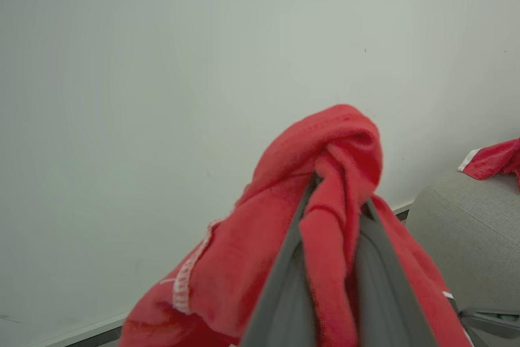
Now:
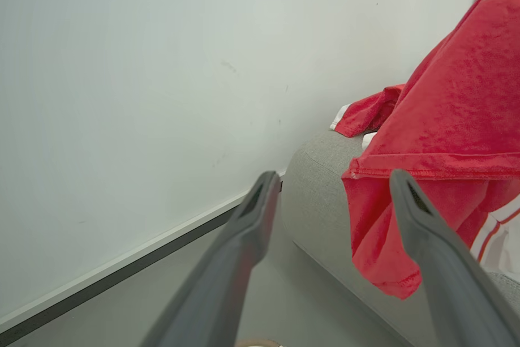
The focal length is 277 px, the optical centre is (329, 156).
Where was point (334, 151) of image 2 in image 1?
[463, 191]
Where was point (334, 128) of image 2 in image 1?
[462, 170]
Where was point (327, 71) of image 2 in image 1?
[451, 114]
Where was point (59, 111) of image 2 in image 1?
[257, 143]
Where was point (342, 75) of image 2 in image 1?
[464, 117]
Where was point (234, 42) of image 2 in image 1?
[376, 92]
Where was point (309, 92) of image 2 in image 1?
[432, 133]
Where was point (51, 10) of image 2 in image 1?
[265, 76]
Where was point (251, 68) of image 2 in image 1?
[386, 113]
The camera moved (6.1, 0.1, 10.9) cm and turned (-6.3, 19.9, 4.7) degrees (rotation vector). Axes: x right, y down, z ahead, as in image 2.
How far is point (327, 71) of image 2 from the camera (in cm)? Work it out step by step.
In image 1: (451, 114)
Lens distortion: small
Without the rotation = (451, 114) rotated by (6.3, -19.9, -4.7) degrees = (345, 81)
Parallax in x = 345 - 327 = 18 px
Pixels from centre = 345 - 329 = 16 px
Depth = (focal length · move right - pixels from centre · move ahead) / parallax = (277 · 6.1 - 16 · 10.9) / 18 = (1689.7 - 174.4) / 18 = 1515.3 / 18 = 84.2 cm
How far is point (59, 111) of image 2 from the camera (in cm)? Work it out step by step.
In image 1: (257, 143)
Lens distortion: too large to triangulate
Depth by eye ≈ 43.2 cm
